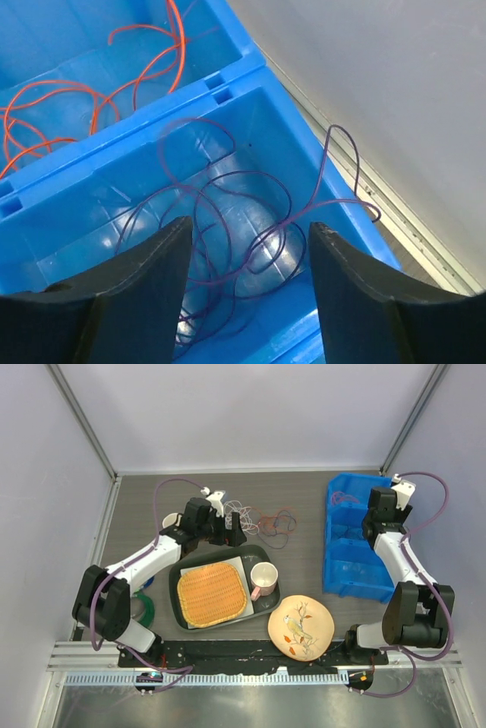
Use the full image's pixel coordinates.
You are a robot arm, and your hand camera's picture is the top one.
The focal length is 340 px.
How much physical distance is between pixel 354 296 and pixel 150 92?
29.0cm

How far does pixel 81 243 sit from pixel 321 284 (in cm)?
23.6

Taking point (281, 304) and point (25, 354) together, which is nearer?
point (25, 354)

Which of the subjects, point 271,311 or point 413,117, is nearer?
point 271,311

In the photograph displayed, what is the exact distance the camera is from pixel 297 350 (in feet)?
0.60

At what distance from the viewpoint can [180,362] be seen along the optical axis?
250mm

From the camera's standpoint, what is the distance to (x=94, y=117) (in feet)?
1.02

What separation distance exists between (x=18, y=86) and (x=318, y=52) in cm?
27.5

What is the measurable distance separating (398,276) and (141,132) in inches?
6.43

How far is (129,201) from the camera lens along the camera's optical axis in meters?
0.28

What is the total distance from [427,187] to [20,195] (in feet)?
1.08

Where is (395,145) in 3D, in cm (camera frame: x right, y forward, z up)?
(14.6, 32.0, 3.5)

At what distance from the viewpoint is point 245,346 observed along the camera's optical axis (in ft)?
0.66

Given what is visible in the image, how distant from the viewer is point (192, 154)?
10.28 inches

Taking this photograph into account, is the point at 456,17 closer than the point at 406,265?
Yes

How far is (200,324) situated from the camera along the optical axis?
0.924 feet

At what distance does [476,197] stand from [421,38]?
0.476ft

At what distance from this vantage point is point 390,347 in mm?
61

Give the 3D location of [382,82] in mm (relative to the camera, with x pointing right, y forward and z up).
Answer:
(117, 282, 84)

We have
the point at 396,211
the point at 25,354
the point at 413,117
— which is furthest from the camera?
the point at 396,211

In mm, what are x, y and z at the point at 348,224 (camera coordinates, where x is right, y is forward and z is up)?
(65, 205, -26)

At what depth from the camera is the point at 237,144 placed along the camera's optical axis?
30.3 centimetres

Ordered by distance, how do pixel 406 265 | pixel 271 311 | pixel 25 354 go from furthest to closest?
pixel 406 265
pixel 271 311
pixel 25 354
